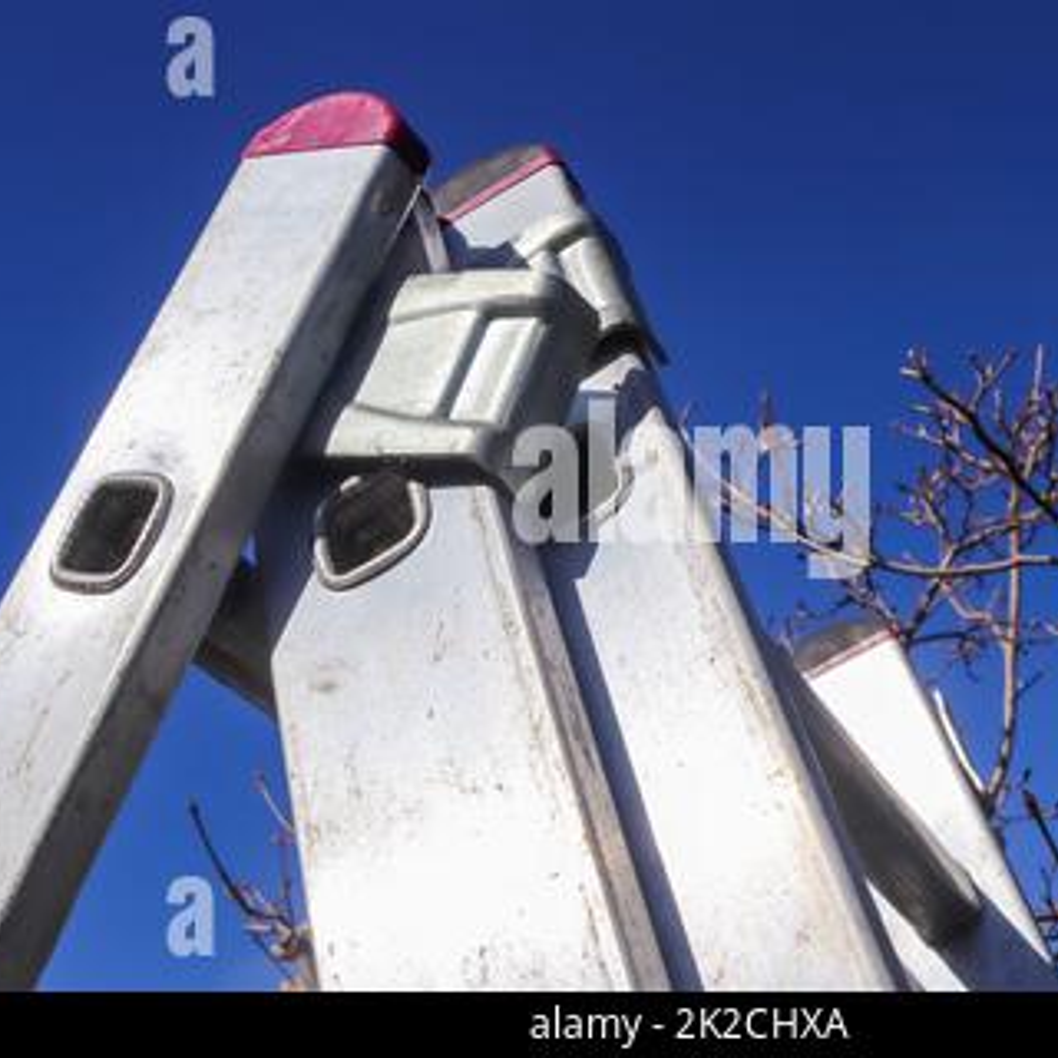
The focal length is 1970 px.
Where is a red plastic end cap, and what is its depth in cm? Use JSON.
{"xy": [338, 130], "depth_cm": 72.6}
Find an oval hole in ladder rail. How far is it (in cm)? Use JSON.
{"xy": [114, 533], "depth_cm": 63.2}
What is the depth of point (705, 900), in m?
0.600
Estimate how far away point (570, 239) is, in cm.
77.6
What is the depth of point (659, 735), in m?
0.631
